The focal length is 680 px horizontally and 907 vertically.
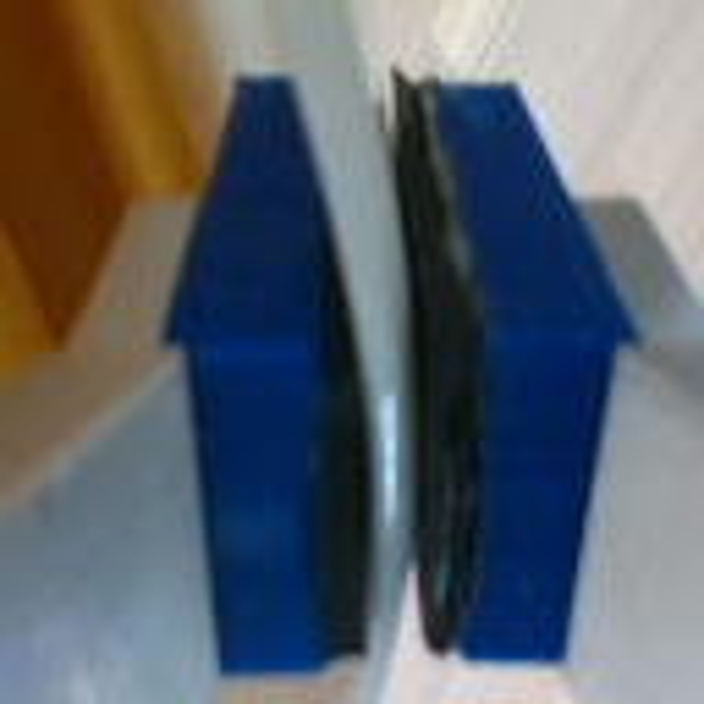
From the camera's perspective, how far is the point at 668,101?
0.33 metres

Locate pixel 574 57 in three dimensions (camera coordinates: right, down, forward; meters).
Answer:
(0.104, -0.103, 0.322)

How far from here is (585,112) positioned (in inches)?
13.07

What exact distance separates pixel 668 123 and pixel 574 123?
0.150ft

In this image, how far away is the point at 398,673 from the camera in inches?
18.85

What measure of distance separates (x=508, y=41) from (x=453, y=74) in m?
0.03

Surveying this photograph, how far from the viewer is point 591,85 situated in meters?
0.33

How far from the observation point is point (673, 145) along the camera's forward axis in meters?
0.34

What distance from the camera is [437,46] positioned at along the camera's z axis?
1.047 feet

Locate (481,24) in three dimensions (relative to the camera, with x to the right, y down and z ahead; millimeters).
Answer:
(59, -113, 316)

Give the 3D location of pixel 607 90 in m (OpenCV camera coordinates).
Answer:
(0.122, -0.093, 0.328)

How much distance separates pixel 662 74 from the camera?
0.33m

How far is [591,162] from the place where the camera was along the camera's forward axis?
342mm

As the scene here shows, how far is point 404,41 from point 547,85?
0.07 metres

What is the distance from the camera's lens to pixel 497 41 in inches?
12.55
